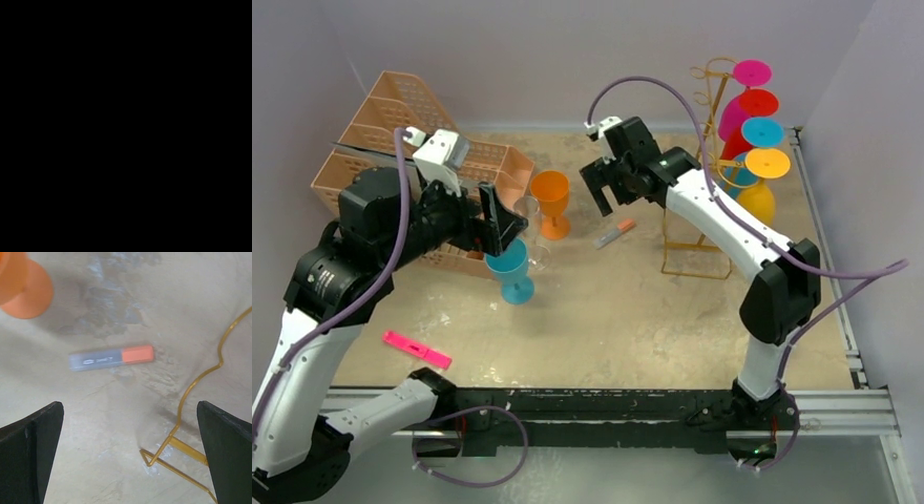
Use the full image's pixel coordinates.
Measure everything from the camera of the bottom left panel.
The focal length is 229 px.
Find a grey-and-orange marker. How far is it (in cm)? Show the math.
Location: (111, 357)
Endpoints: (68, 363), (154, 352)
Apparent size = √((154 - 68)² + (363 - 352)²) = 87 px
Physical size ≈ 11.8 cm
Depth = focal length · physical size / apparent size = 229 · 11.8 / 87 = 31.1 cm
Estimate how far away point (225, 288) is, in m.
0.330
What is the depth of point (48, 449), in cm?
12.2
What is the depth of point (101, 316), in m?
0.311
